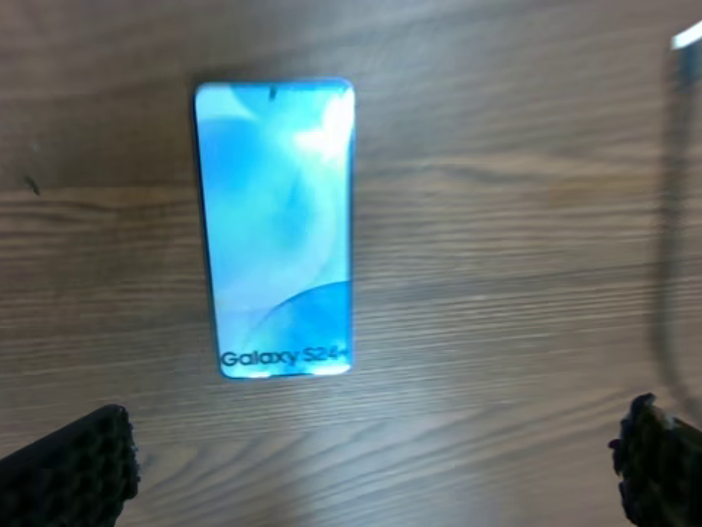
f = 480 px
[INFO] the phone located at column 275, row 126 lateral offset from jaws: Left by 4.1cm.
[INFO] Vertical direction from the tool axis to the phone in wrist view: Up.
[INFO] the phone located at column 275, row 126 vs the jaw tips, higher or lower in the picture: Higher.
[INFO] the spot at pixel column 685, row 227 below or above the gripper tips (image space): Above.
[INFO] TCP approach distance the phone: 16.0cm.
